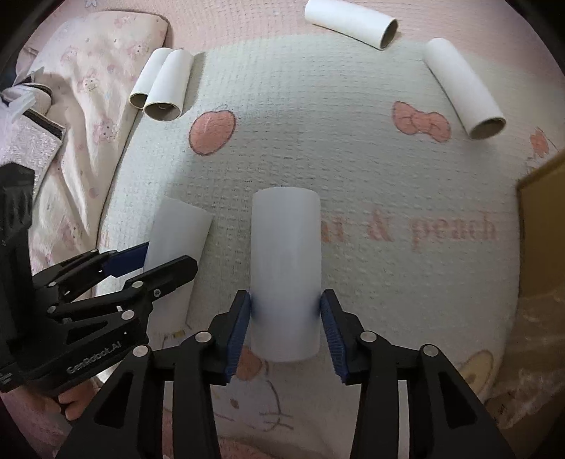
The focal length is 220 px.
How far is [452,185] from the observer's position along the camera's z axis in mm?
135

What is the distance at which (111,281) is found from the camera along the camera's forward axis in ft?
0.712

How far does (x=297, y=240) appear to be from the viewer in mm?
124

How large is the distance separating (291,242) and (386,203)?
0.274 ft

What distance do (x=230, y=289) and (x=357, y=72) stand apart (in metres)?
0.242

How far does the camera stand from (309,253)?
0.126 meters

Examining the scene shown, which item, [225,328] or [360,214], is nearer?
[225,328]

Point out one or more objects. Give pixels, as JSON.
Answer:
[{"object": "rumpled pink blanket", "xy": [88, 88]}]

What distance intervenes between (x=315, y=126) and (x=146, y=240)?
20.6 cm

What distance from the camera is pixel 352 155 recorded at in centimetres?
15.9

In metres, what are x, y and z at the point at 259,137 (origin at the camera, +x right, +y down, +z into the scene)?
(-0.020, -0.090, 0.181)

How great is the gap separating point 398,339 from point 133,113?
404mm

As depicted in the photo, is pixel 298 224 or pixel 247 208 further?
pixel 247 208

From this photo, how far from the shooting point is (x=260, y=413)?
0.168 metres

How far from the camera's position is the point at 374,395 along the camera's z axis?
0.048m

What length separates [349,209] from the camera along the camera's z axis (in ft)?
0.515

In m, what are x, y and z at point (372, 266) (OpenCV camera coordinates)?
(0.067, 0.022, 0.150)

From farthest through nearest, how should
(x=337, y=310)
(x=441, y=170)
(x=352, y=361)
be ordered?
1. (x=441, y=170)
2. (x=337, y=310)
3. (x=352, y=361)
